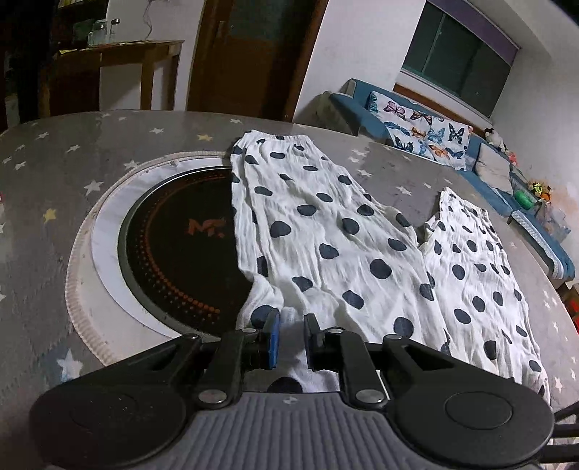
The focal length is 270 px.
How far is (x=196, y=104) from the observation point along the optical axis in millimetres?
1824

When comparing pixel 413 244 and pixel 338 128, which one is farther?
pixel 338 128

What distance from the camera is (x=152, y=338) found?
149 millimetres

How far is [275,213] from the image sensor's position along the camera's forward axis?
25.6 cm

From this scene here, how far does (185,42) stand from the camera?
4.646ft

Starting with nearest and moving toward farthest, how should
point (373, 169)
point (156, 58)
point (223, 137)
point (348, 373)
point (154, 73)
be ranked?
1. point (348, 373)
2. point (223, 137)
3. point (373, 169)
4. point (156, 58)
5. point (154, 73)

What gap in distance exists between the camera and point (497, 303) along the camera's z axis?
258 mm

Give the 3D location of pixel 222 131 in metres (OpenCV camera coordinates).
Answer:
(-0.112, -0.200, 0.393)

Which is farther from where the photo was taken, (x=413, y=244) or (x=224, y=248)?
(x=413, y=244)

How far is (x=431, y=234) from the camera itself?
29.3 cm

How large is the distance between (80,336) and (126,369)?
0.110m

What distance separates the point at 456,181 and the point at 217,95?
209.1cm

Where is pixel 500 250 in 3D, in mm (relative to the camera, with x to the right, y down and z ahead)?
(357, -8, 358)

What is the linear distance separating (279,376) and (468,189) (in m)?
0.663

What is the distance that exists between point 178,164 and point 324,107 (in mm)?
1839

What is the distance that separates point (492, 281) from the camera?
11.29 inches

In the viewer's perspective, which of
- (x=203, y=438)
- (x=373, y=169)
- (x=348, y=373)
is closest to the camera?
(x=203, y=438)

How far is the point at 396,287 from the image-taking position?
0.746ft

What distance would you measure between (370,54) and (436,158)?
1.026m

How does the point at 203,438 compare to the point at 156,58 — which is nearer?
the point at 203,438

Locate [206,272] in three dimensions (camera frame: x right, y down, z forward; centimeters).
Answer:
(-6.5, 1.4, 19.9)

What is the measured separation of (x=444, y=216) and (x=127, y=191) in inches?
16.70

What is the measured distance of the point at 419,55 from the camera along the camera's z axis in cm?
215.9
